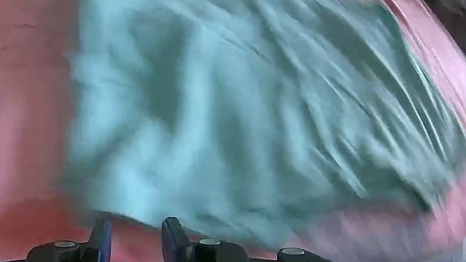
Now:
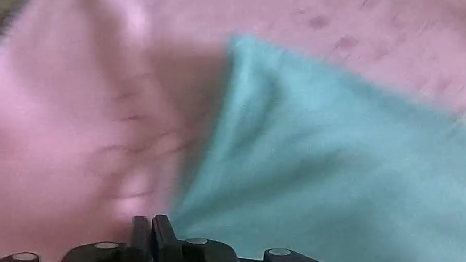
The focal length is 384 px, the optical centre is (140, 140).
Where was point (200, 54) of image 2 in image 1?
out of view
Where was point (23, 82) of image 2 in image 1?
out of view
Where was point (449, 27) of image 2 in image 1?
out of view
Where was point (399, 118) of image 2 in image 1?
out of view
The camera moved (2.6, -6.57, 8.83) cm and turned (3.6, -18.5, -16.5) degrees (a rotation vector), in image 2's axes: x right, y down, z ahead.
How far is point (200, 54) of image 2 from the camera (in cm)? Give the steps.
Match in image 1: out of view, so can't triangulate
Depth by eye ≈ 23.4 cm
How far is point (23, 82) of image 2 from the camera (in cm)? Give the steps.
Match in image 1: out of view, so can't triangulate
Depth by eye ≈ 21.2 cm
